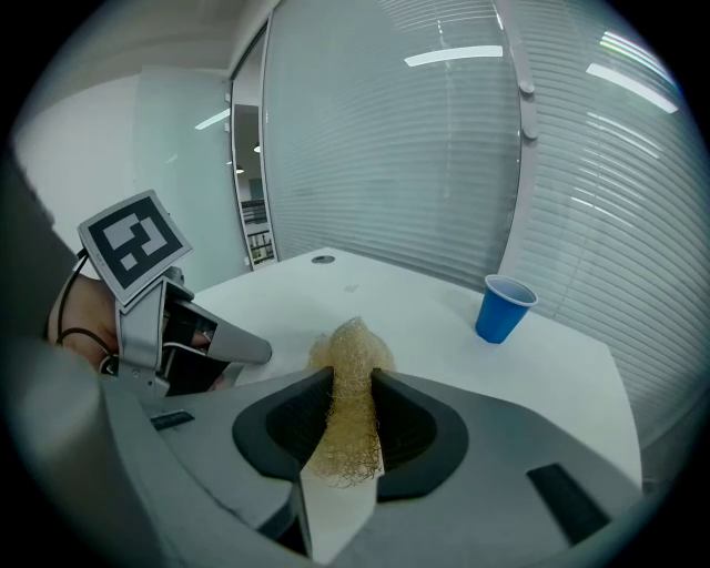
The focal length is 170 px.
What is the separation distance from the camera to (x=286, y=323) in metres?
0.24

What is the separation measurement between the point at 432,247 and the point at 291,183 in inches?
25.94

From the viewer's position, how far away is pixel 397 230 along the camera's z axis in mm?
440

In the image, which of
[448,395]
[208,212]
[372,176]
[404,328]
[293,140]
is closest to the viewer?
[448,395]

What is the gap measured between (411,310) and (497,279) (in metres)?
0.14

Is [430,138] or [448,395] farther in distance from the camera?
[430,138]

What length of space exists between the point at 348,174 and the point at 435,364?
53.4 cm

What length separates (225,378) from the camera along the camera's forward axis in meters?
0.14

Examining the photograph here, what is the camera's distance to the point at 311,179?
57.5 cm

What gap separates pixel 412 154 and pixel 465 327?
1.286ft

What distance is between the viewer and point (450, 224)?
13.63 inches

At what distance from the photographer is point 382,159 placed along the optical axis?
384mm

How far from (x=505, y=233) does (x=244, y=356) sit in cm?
47.0

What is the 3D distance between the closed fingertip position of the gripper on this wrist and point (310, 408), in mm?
40

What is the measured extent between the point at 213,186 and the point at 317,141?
143.7cm

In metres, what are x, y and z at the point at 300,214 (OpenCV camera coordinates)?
(-0.254, -0.302, 0.701)

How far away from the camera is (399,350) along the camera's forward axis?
19.3cm

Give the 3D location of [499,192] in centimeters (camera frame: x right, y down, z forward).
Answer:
(28.9, -18.1, 25.3)

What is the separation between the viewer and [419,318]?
240 millimetres

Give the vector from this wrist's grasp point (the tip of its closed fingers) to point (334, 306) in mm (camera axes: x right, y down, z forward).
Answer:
(-29, -12, 165)

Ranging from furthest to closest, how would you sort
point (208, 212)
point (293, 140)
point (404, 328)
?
point (208, 212), point (293, 140), point (404, 328)

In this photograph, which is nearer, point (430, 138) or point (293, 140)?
point (430, 138)

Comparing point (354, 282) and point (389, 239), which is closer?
point (354, 282)

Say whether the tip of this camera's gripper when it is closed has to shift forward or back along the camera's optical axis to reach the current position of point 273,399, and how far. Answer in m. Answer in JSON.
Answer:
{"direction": "back", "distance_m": 0.048}

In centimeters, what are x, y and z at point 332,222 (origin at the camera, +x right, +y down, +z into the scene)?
(-9.0, -21.8, 59.0)

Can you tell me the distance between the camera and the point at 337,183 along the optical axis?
1.667ft

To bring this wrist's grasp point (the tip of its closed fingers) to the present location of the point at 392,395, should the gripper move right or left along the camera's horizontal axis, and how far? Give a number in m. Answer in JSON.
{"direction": "right", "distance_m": 0.025}
